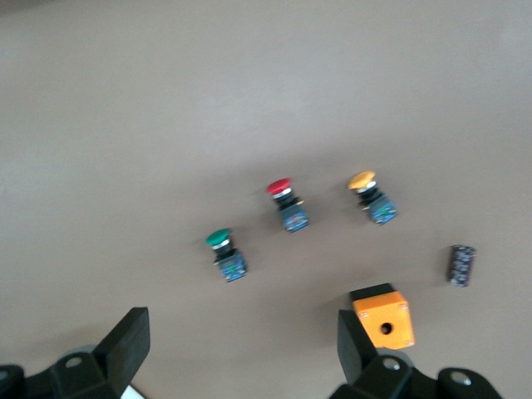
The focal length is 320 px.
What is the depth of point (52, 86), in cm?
47.6
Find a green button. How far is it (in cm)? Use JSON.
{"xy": [219, 236], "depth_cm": 50.1}
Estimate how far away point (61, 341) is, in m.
0.565
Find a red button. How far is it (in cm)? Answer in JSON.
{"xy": [281, 184], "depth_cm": 48.0}
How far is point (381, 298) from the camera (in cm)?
49.9
